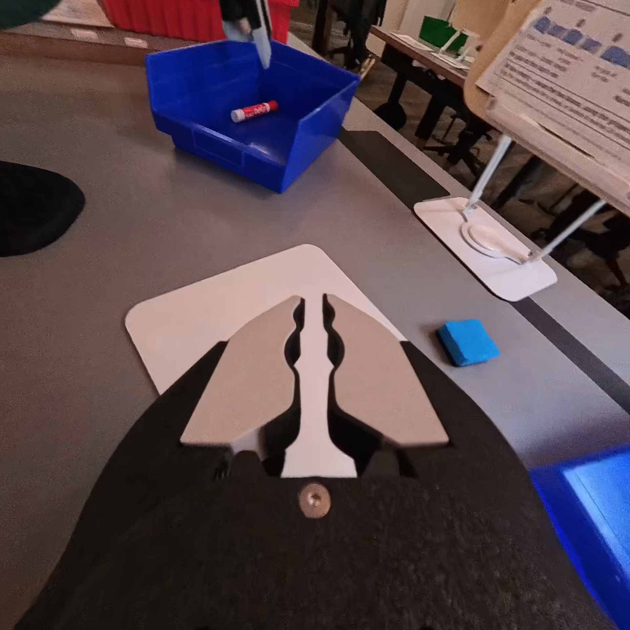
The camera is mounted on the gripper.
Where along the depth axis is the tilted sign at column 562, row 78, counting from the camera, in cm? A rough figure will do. I'd say 29 cm.
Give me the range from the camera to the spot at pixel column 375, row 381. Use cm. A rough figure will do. Depth: 8 cm.
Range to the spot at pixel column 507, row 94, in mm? It's roughly 328 mm from the lens.
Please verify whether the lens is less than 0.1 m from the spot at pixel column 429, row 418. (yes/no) yes
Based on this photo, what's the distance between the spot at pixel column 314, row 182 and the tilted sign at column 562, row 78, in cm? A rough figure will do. I'd say 31 cm.
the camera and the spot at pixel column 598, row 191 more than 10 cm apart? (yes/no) yes
